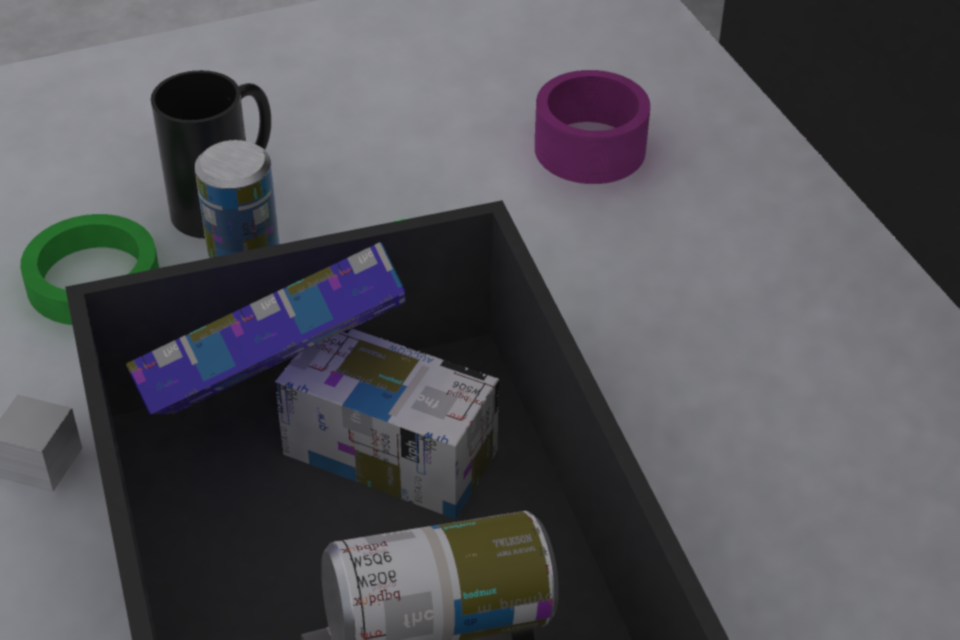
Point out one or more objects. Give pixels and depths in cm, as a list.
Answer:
- box [267, 332]: 96.0 cm

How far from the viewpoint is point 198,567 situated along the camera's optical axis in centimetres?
99.8

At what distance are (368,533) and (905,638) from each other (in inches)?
13.60

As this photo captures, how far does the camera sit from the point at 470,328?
3.752 ft

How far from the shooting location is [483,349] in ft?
3.748

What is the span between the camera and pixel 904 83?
1.416 meters

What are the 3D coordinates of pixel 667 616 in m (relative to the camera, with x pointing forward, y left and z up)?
(0.882, -0.106, -0.168)

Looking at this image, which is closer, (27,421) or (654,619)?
(654,619)

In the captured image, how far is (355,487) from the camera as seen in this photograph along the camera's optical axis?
41.21 inches

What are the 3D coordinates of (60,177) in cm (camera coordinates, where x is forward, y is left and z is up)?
(128.7, 34.6, 11.8)

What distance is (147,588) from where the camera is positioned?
0.986 meters

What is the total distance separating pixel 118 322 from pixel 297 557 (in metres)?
0.197

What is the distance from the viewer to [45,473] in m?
1.033

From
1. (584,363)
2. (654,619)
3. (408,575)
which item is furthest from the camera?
(584,363)

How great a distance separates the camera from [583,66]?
4.620 feet

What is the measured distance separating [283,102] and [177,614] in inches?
21.37

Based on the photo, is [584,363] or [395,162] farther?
[395,162]

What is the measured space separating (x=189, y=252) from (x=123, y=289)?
0.206 meters
